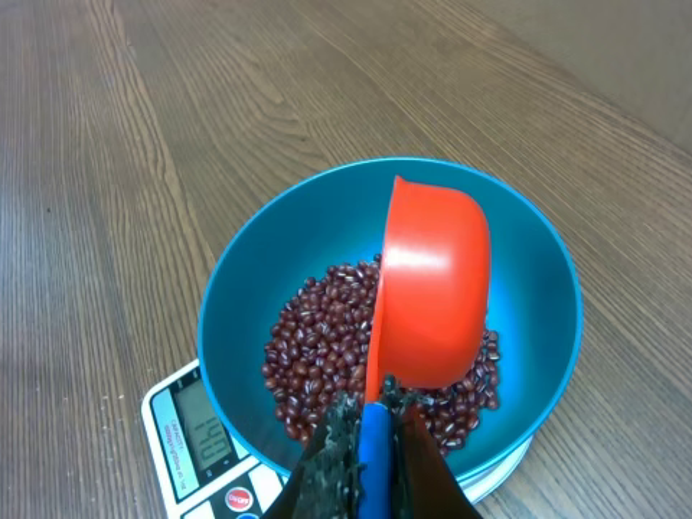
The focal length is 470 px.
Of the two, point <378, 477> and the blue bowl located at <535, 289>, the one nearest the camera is point <378, 477>.
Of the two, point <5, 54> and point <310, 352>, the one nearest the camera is point <310, 352>.
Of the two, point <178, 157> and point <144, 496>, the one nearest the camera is point <144, 496>.
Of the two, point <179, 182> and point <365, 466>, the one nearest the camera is point <365, 466>.
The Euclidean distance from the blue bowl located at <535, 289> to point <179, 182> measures 32.9cm.
